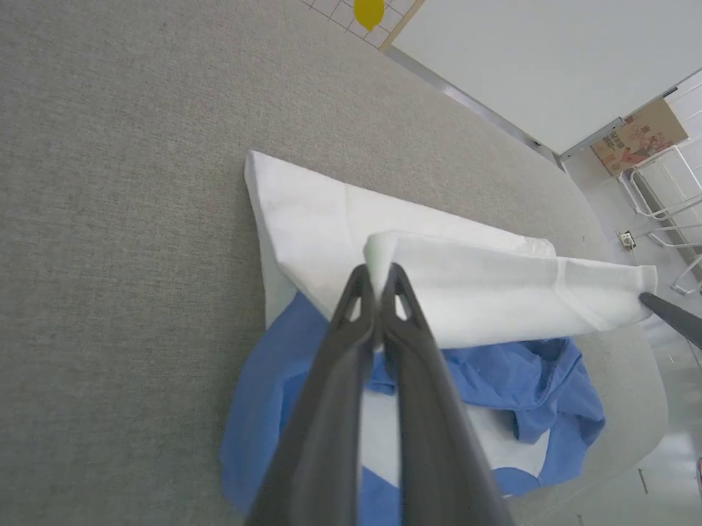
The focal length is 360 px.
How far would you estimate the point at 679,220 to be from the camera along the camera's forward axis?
8.476ft

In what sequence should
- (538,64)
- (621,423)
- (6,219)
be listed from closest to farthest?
1. (6,219)
2. (621,423)
3. (538,64)

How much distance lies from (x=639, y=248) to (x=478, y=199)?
245.2 centimetres

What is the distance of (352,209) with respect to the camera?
0.24m

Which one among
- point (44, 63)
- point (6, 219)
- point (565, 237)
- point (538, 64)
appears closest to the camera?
point (6, 219)

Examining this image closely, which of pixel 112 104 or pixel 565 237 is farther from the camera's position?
pixel 565 237

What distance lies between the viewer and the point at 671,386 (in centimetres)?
163.2

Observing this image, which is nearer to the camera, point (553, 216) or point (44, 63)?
point (44, 63)

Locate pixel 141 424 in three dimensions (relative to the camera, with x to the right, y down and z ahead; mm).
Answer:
(-84, 64, 147)

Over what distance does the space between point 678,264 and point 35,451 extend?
357.2 cm

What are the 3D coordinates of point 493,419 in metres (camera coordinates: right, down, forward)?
(0.105, 0.117, 0.267)

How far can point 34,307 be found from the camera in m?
0.14

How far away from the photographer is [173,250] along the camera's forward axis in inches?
6.96

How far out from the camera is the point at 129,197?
17.3 centimetres

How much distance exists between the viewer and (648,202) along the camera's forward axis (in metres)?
2.70

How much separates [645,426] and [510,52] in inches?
44.29

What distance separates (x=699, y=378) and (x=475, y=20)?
2354 millimetres

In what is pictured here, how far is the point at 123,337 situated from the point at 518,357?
258mm

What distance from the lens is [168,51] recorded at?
0.22m

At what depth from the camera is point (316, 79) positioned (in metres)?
0.30

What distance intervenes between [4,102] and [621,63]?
64.84 inches

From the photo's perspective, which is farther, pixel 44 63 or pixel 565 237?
pixel 565 237

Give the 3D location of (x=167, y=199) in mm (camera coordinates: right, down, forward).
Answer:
(-93, -32, 184)
